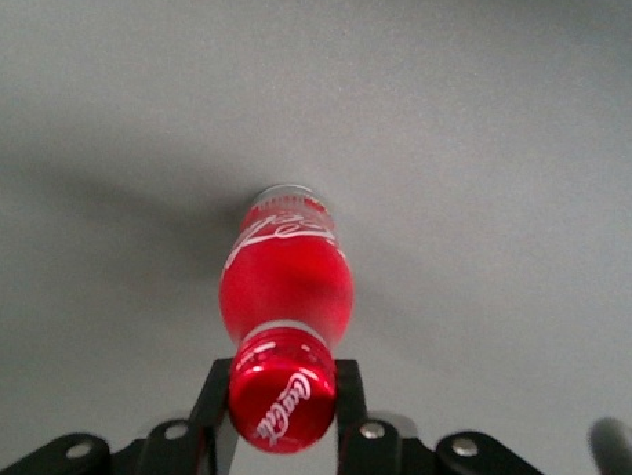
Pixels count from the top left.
Tell me the distance between the red cap at (282, 396) and the point at (141, 225).
A) 19.7 centimeters B) 37.0 centimeters
-> A) 19.7 centimeters
Distance of the point at (469, 323) relative to the point at (565, 69)?
A) 32.5 centimeters B) 7.6 centimeters C) 3.7 centimeters D) 15.8 centimeters
-> D) 15.8 centimeters
How far does the camera sit from the red cap at (282, 396)?
A) 25.0 centimeters B) 12.6 centimeters C) 49.3 centimeters D) 97.5 centimeters
-> B) 12.6 centimeters
How far is the point at (456, 392) to the point at (342, 403)?
A) 15.4 centimeters B) 23.5 centimeters
-> B) 23.5 centimeters
